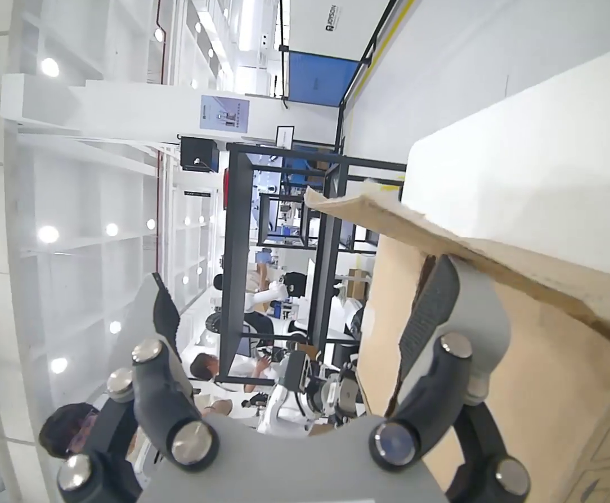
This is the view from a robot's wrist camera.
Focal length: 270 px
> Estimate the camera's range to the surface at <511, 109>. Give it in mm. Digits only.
366
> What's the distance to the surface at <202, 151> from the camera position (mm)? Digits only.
3589
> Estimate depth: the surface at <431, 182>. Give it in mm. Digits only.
588
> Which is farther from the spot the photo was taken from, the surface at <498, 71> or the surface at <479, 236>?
surface at <498, 71>
